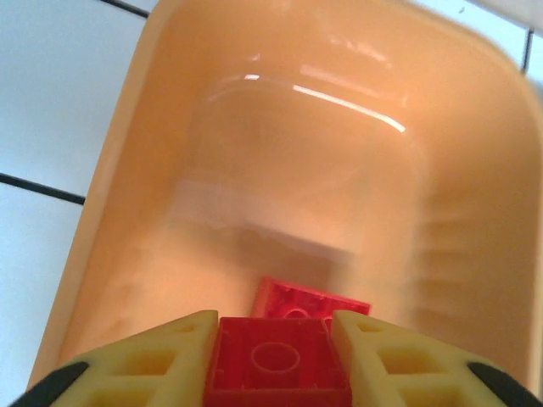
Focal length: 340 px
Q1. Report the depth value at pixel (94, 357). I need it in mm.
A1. Roughly 66 mm from the viewpoint.

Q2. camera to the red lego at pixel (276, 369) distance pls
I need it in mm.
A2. That's 78 mm.

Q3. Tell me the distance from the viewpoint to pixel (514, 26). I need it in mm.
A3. Roughly 227 mm from the viewpoint.

